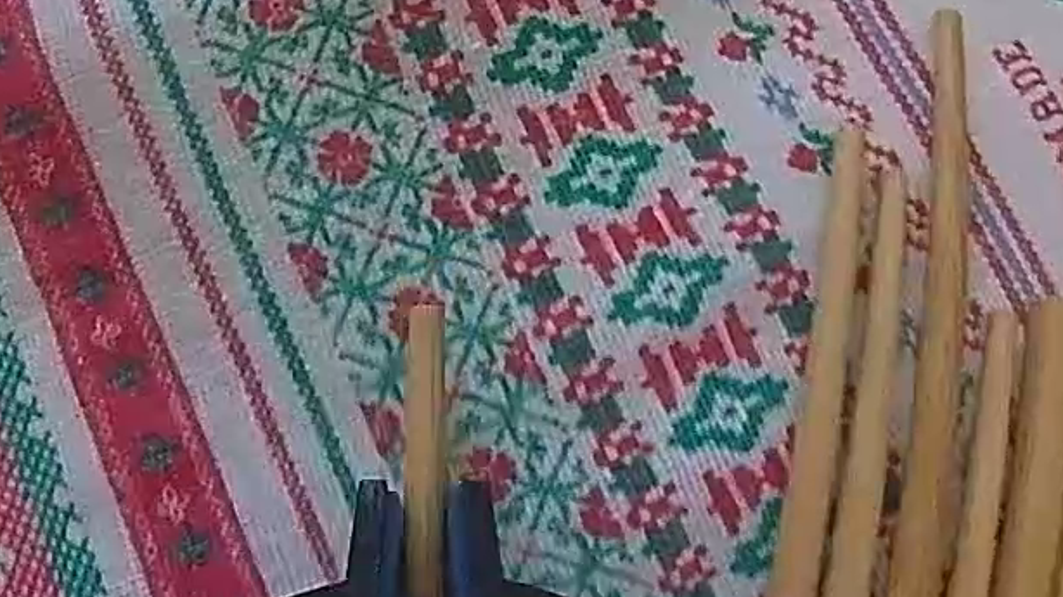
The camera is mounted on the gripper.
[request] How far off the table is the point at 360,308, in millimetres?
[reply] 0 millimetres
